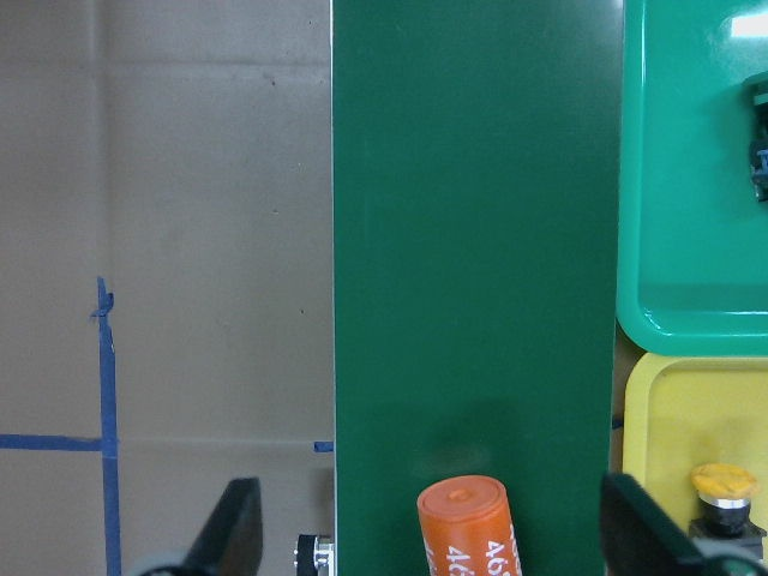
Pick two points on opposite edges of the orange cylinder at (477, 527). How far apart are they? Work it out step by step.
Actual span ≈ 4.3 cm
Opposite edges: (423, 537), (512, 521)
Apparent span = √((512 − 423)² + (537 − 521)²) = 90 px
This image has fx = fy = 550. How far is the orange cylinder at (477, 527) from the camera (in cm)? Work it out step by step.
Depth = focal length × actual span ÷ apparent span = 550 × 4.3 ÷ 90 = 26.3 cm
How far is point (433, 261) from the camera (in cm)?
28.8
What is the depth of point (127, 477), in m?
0.375
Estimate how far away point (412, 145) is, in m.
0.283
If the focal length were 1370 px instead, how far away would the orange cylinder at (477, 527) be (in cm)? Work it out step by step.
Depth = focal length × actual span ÷ apparent span = 1370 × 4.3 ÷ 90 = 65.5 cm
